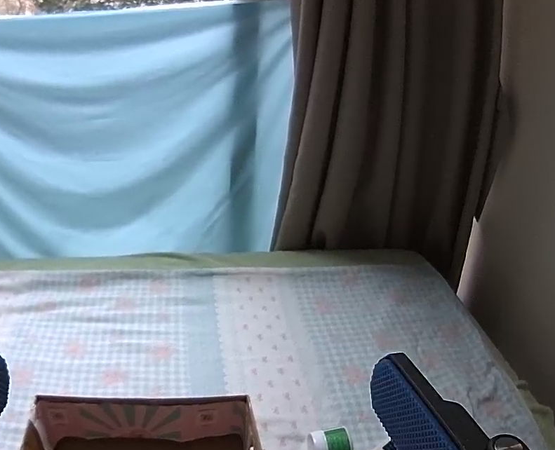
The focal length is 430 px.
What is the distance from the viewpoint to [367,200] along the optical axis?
44.61 inches

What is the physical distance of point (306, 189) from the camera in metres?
1.08

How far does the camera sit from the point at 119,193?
1090 millimetres

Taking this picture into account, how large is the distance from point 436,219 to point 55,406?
1.03 meters

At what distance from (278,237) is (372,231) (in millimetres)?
266

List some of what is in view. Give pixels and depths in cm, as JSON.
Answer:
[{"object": "blue cloth", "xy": [87, 132], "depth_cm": 100.7}, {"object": "bed", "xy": [122, 322], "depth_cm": 86.7}]

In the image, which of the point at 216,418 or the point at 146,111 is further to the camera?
the point at 146,111

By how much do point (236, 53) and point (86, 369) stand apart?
0.80 metres

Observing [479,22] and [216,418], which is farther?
[479,22]

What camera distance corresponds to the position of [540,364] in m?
0.81

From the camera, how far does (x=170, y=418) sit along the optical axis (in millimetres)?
598

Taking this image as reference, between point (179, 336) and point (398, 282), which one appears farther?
point (398, 282)

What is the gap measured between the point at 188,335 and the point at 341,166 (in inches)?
20.49

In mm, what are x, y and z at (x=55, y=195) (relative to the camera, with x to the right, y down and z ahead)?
(-590, -83, 1051)

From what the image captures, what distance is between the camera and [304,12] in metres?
0.79

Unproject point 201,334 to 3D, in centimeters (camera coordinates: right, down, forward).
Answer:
(-15.6, 23.0, 87.8)

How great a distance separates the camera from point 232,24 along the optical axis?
0.97 meters

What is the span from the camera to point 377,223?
1169 mm
